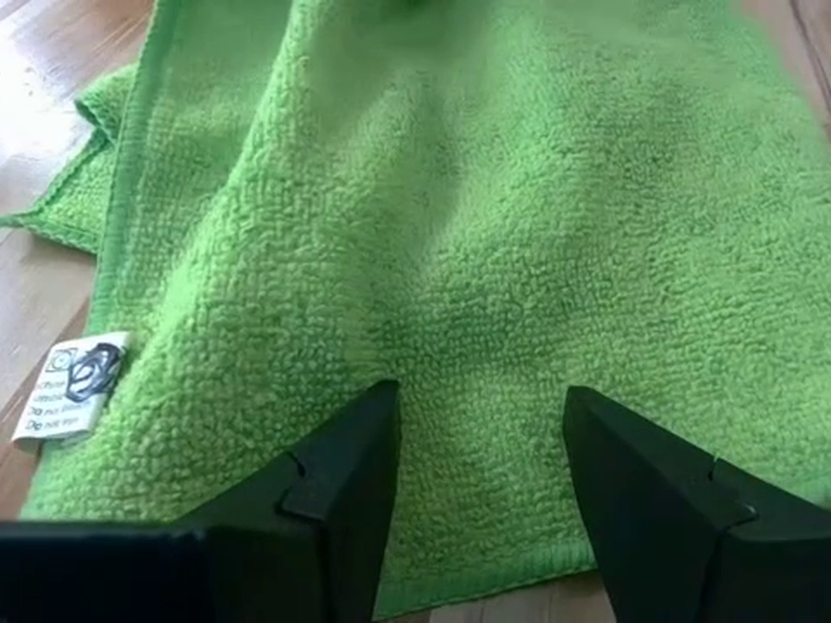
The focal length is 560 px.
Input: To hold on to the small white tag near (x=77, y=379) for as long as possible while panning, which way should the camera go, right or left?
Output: left
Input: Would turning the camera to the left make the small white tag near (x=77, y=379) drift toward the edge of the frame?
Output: no
